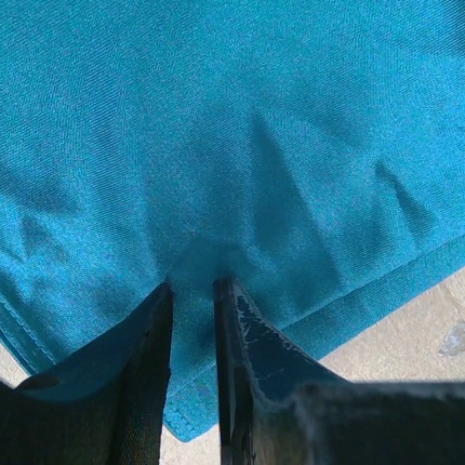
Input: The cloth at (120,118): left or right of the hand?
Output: left
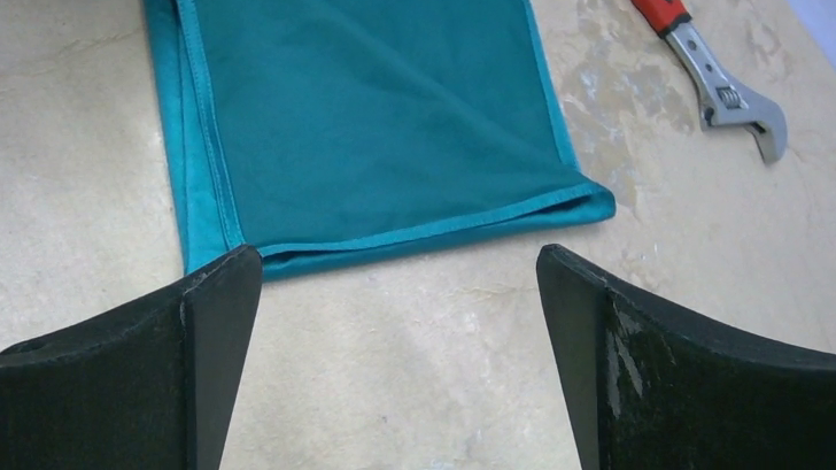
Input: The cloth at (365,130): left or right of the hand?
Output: left
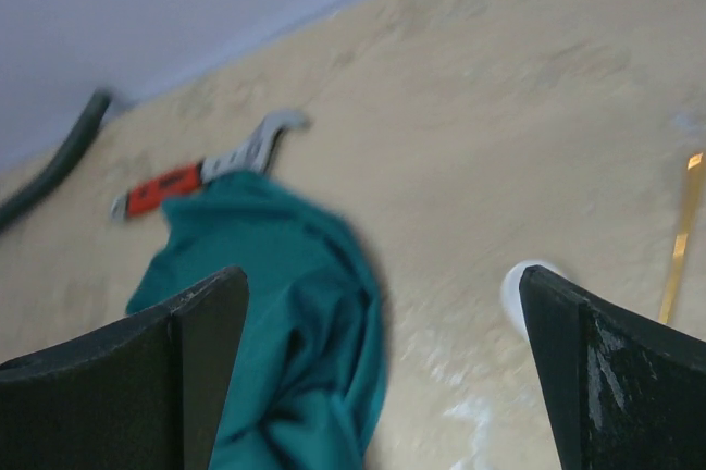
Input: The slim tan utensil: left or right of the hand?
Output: right
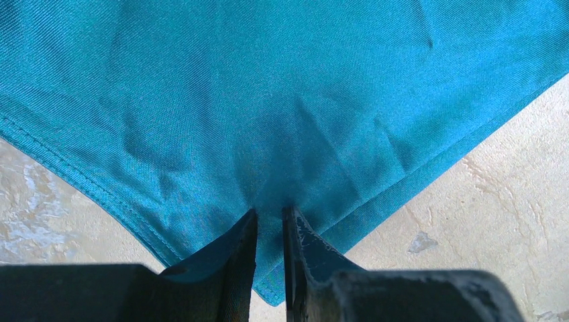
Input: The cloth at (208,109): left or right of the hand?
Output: left
